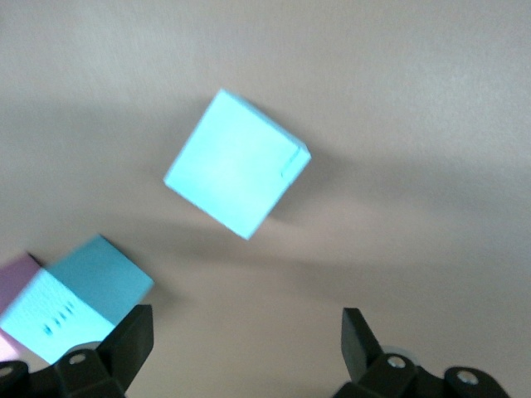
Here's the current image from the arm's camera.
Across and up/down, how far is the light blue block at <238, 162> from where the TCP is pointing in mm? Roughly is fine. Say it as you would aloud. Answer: Left six millimetres, up eighty-three millimetres
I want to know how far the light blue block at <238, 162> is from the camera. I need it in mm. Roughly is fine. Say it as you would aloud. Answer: One hundred seventy-seven millimetres
